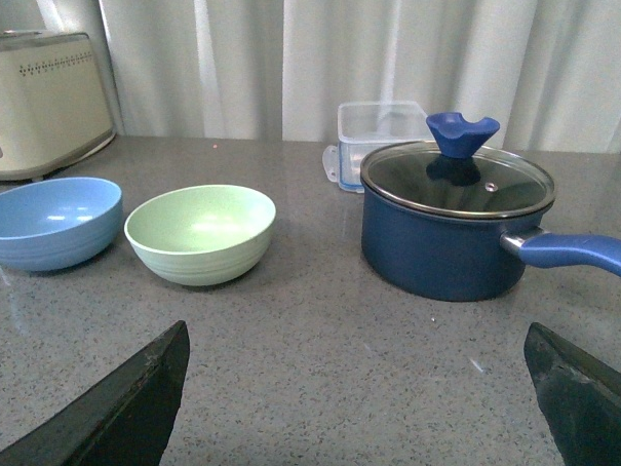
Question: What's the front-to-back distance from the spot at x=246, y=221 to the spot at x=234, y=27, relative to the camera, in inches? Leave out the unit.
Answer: 8.8

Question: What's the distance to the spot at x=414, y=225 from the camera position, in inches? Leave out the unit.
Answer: 12.1

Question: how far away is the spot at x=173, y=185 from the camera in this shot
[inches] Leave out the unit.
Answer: 22.1

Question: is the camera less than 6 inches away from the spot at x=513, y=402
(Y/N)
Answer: N

